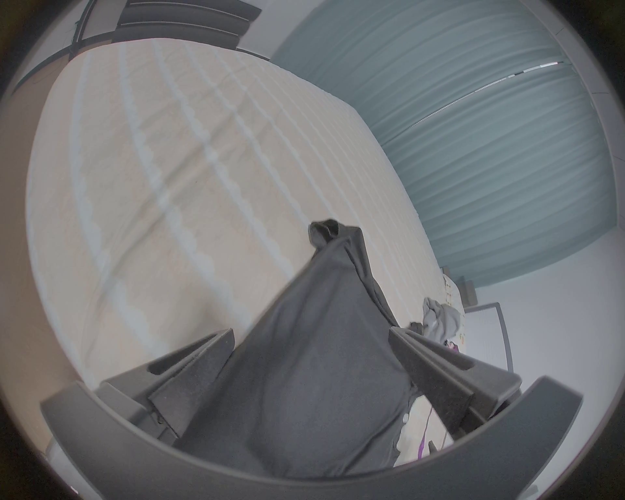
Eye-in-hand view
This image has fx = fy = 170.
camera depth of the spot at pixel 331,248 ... 9 inches
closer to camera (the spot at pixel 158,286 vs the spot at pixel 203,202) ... the spot at pixel 158,286
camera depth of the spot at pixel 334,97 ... 29 inches
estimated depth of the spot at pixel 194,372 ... 2 inches
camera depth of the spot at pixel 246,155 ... 8 inches
